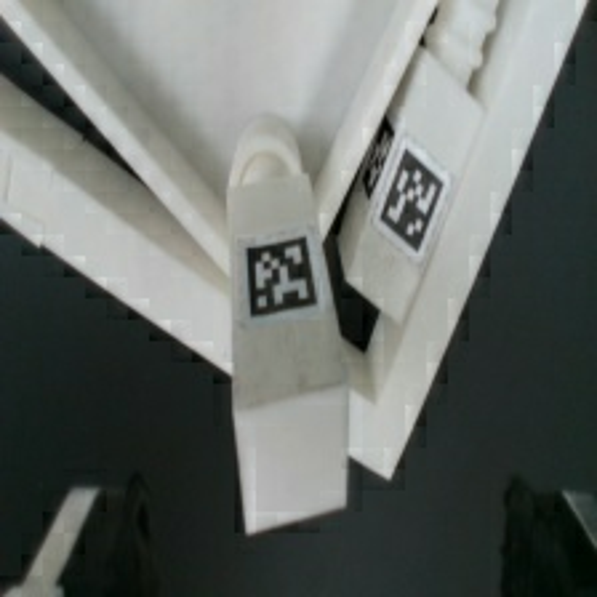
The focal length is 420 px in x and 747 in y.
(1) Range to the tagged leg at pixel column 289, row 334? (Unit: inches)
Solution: 4.7 inches
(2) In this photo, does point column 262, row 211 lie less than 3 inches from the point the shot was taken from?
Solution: No
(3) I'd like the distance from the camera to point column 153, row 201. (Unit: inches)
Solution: 7.5 inches
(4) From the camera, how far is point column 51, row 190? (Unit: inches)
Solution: 6.6 inches
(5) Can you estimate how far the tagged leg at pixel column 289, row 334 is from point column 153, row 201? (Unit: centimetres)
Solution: 10.0 centimetres
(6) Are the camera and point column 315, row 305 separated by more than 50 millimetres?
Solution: Yes
